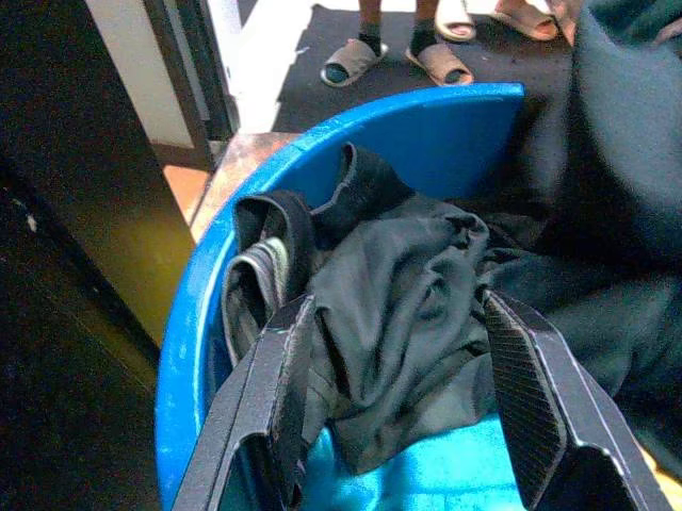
Need to know if the crumpled dark grey garment at (x=415, y=310) is further from the camera than the point at (x=203, y=264). Return a boolean. Answer: True
Of the point at (x=18, y=202) and the point at (x=334, y=103), which has the smaller depth? Answer: point at (x=18, y=202)
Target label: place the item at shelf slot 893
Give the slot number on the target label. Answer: The slot number is 893.
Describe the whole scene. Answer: A large, rounded blue container holds a pile of crumpled dark fabric, with two dark gripper fingers reaching in from the bottom of the view. Beyond its rim, the feet of people in slip-on footwear can be seen on a dark floor surface, with bright light to one side.
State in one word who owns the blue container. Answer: Unknown
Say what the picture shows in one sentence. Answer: The picture shows a gripper reaching toward dark cloth in a blue tub, with people's feet visible in the background.
Estimate the distance that separates the crumpled dark grey garment at (x=415, y=310) and the point at (x=203, y=264). Answer in mm. Number only. Answer: 93
